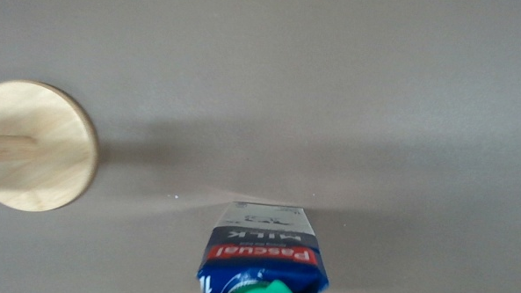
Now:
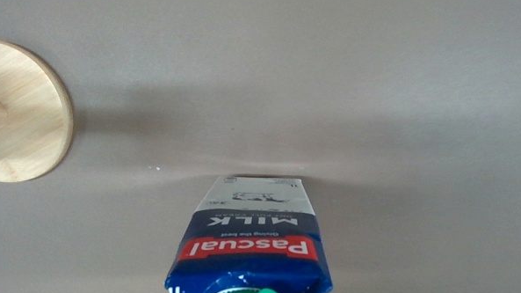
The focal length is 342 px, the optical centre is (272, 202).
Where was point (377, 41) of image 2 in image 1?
[382, 76]
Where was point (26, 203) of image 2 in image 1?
[50, 231]
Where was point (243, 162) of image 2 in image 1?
[257, 190]
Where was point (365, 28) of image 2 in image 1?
[370, 64]
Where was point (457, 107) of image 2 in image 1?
[459, 136]
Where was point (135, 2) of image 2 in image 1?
[158, 44]
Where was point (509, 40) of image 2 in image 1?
[505, 73]
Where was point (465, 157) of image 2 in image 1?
[469, 182]
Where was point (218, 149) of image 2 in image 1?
[233, 177]
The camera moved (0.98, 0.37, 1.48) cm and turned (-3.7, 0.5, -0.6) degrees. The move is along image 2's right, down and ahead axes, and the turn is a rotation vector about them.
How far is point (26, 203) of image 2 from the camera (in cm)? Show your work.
Same point in image 1: (50, 231)
Lens distortion: small
Corrected for the turn = (50, 231) rotated by (3.7, -0.5, 0.6) degrees = (46, 207)
Parallax in x = 46 - 26 = 20 px
Pixels from centre = 46 - 272 = -226 px
Depth = (focal length × move right - pixels from centre × move ahead) / parallax = (342 × 0.98 - (-226) × 1.48) / 20 = (335.16 - (-334.48)) / 20 = 669.64 / 20 = 33.5 cm
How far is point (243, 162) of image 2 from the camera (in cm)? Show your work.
Same point in image 1: (257, 190)
Lens distortion: small
Corrected for the turn = (257, 190) rotated by (3.7, -0.5, 0.6) degrees = (254, 168)
Parallax in x = 254 - 243 = 11 px
Pixels from centre = 254 - 272 = -18 px
Depth = (focal length × move right - pixels from centre × move ahead) / parallax = (342 × 0.98 - (-18) × 1.48) / 11 = (335.16 - (-26.64)) / 11 = 361.8 / 11 = 32.9 cm
